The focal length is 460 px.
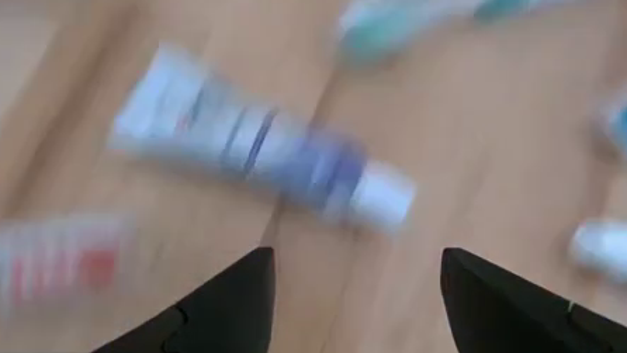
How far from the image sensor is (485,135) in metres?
0.194

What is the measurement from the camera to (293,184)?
151 mm

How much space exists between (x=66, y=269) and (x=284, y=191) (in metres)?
0.073

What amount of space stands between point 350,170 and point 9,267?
104 millimetres

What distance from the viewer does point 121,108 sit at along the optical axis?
0.157 m

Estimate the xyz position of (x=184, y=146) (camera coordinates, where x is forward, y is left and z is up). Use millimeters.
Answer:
(148, 42, 9)

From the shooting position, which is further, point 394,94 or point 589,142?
point 589,142

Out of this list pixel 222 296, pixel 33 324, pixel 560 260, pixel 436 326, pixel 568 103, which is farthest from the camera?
pixel 568 103

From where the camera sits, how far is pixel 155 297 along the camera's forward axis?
0.146 metres

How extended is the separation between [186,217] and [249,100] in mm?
49

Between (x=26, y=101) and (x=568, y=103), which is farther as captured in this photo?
(x=568, y=103)

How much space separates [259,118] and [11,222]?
0.083m

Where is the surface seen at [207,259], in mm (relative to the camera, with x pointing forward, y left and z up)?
(153, 36, -28)

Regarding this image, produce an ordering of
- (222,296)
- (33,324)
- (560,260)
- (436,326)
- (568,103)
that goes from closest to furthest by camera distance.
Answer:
(222,296) → (33,324) → (436,326) → (560,260) → (568,103)

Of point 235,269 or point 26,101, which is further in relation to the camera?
point 26,101

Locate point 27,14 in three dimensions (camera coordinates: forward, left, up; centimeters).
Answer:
(15.7, 9.7, 5.5)

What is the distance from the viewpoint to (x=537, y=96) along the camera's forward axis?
206mm

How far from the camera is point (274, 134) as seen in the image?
0.151m

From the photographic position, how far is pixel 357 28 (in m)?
0.174

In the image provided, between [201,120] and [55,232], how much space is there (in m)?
0.056

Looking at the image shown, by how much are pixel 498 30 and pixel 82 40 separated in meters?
0.173

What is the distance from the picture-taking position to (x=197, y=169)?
159 millimetres

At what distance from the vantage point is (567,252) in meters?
0.191
